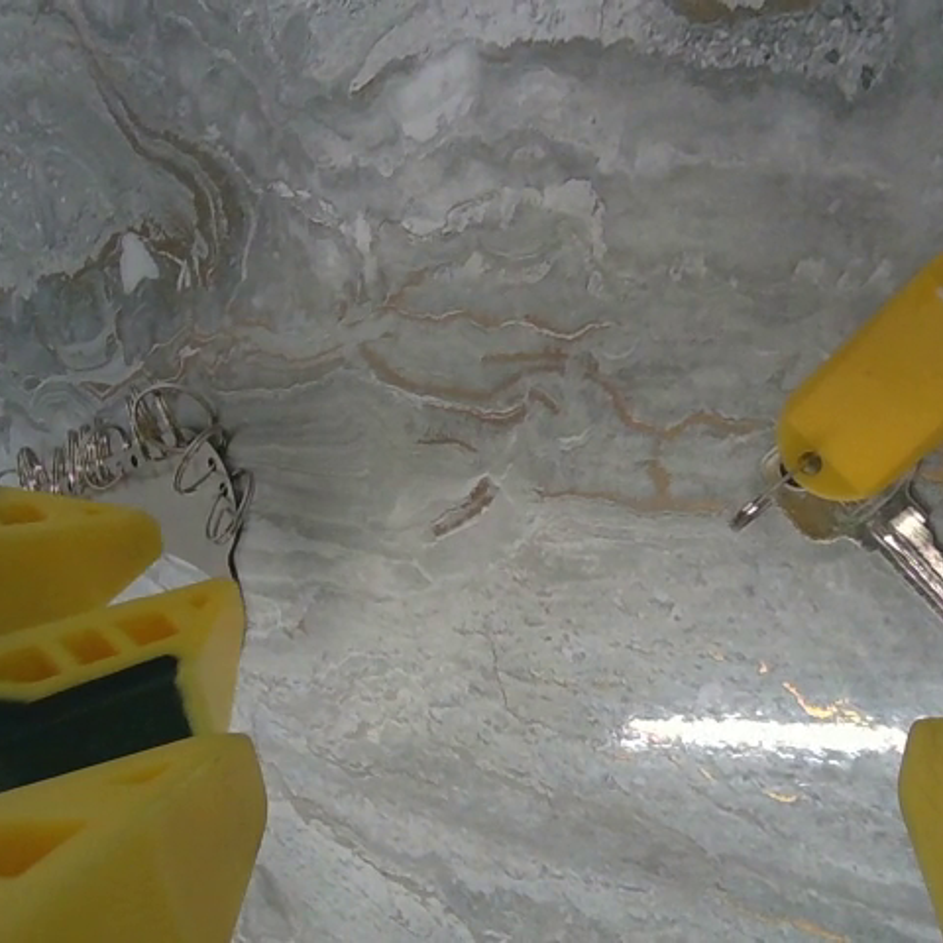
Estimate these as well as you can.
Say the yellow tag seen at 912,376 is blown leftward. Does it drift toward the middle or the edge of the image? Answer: the middle
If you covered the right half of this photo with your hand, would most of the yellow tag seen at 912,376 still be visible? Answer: no
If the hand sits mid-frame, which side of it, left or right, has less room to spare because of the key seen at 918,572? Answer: right
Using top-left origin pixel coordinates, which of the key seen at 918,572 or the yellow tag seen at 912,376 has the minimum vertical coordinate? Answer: the yellow tag
